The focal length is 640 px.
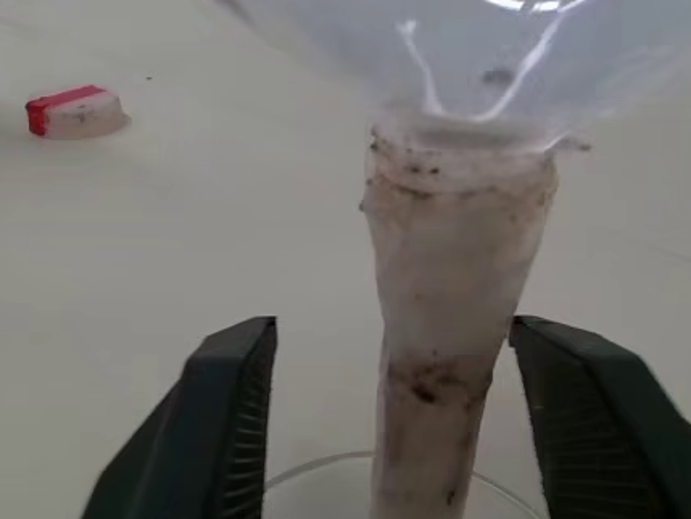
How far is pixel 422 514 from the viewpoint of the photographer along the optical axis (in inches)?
3.63

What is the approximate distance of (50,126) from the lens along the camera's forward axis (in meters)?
0.283

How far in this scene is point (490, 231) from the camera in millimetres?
67

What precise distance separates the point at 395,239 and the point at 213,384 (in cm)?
2.8

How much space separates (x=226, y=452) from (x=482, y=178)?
3.9 cm

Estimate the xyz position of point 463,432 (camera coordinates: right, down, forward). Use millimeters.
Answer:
(16, 23, 83)

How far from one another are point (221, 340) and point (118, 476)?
26 mm

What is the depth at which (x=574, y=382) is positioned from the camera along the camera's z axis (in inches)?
3.14

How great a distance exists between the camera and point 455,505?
92mm

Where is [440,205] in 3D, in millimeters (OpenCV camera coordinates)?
(10, -5, 66)

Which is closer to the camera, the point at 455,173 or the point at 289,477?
the point at 455,173

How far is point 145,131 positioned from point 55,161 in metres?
0.049

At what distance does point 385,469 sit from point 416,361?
2.2cm

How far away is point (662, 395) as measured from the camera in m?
0.073

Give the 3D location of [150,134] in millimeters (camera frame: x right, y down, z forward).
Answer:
(-94, -60, 304)

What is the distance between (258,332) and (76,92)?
0.825ft

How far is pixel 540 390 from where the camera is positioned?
9.0cm

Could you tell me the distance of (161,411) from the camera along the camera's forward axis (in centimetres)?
7.3

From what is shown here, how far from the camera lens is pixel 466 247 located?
0.068 metres
